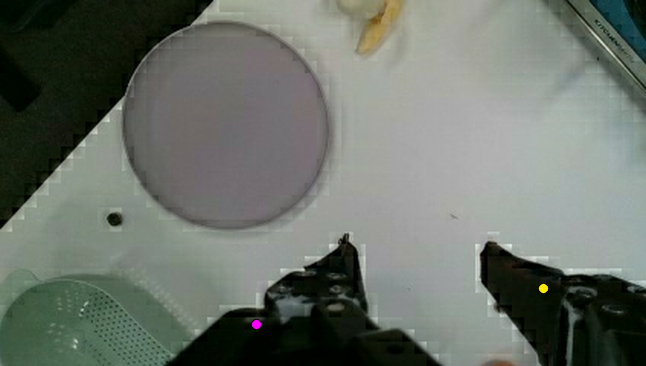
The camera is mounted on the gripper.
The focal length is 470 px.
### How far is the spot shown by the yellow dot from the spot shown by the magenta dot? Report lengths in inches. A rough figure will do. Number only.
3

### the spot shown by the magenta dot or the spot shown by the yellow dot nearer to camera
spot shown by the magenta dot

